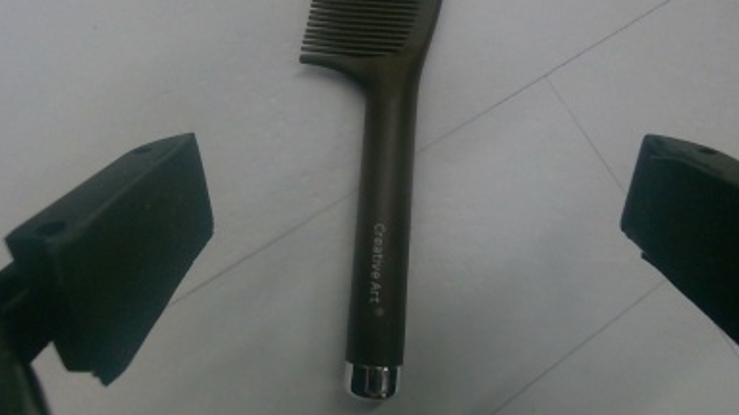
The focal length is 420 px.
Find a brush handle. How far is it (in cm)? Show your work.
Position in the image: (388, 151)
Opposite edges: (355, 235), (409, 239)
Size in the image = sqrt((409 - 355)^2 + (239 - 235)^2) = 54 px
Physical size ≈ 1.8 cm
Distance = focal length * physical size / size in the image = 420 * 1.8 / 54 = 14.0 cm
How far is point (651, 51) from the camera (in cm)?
17.5
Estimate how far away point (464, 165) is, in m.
0.161
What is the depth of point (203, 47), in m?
0.159
